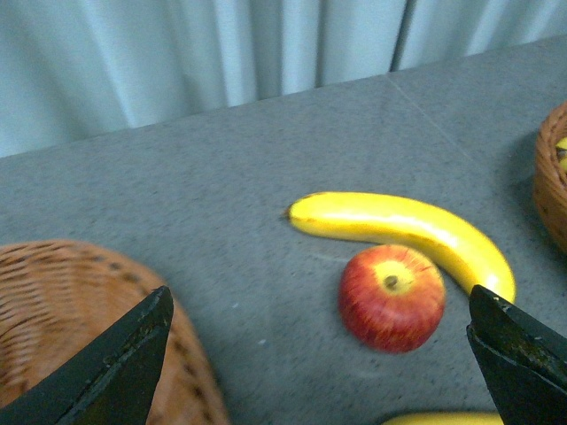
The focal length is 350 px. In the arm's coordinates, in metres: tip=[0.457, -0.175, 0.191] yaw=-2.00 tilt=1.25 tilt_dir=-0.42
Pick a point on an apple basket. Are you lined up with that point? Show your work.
Apple basket: pixel (550, 179)
Going straight down, the gripper lands at: (294, 422)
Offset right in the image ≈ 0.206 m
Offset up in the image ≈ 0.162 m
Image right, in the arm's axes = (cos(yaw), sin(yaw)) = (cos(-2.00), sin(-2.00)) = (-0.416, -0.909)
Image up, in the arm's axes = (-sin(yaw), cos(yaw)) = (0.909, -0.416)
Move = offset right × image right + offset up × image up = 0.206 × (-0.416, -0.909) + 0.162 × (0.909, -0.416) = (0.062, -0.255) m
Target = tip + move = (0.457, -0.175) + (0.062, -0.255) = (0.519, -0.430) m
Distance to move = √(0.062² + (-0.255)²) = 0.262 m
Lined up (within 0.02 m)? 0.262 ≥ 0.02, so no
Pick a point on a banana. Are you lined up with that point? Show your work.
Banana: pixel (351, 216)
Going straight down, the gripper lands at: (294, 422)
Offset right in the image ≈ 0.047 m
Offset up in the image ≈ 0.142 m
Image right, in the arm's axes = (cos(yaw), sin(yaw)) = (cos(-2.00), sin(-2.00)) = (-0.416, -0.909)
Image up, in the arm's axes = (-sin(yaw), cos(yaw)) = (0.909, -0.416)
Move = offset right × image right + offset up × image up = 0.047 × (-0.416, -0.909) + 0.142 × (0.909, -0.416) = (0.110, -0.102) m
Target = tip + move = (0.457, -0.175) + (0.110, -0.102) = (0.567, -0.277) m
Distance to move = √(0.110² + (-0.102)²) = 0.150 m
Lined up (within 0.02 m)? 0.150 ≥ 0.02, so no
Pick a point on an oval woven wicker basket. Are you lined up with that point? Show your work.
Oval woven wicker basket: pixel (66, 289)
Going straight down, the gripper lands at: (294, 422)
Offset right in the image ≈ -0.154 m
Offset up in the image ≈ 0.067 m
Image right, in the arm's axes = (cos(yaw), sin(yaw)) = (cos(-2.00), sin(-2.00)) = (-0.416, -0.909)
Image up, in the arm's axes = (-sin(yaw), cos(yaw)) = (0.909, -0.416)
Move = offset right × image right + offset up × image up = -0.154 × (-0.416, -0.909) + 0.067 × (0.909, -0.416) = (0.125, 0.112) m
Target = tip + move = (0.457, -0.175) + (0.125, 0.112) = (0.582, -0.063) m
Distance to move = √(0.125² + 0.112²) = 0.168 m
Lined up (within 0.02 m)? 0.168 ≥ 0.02, so no
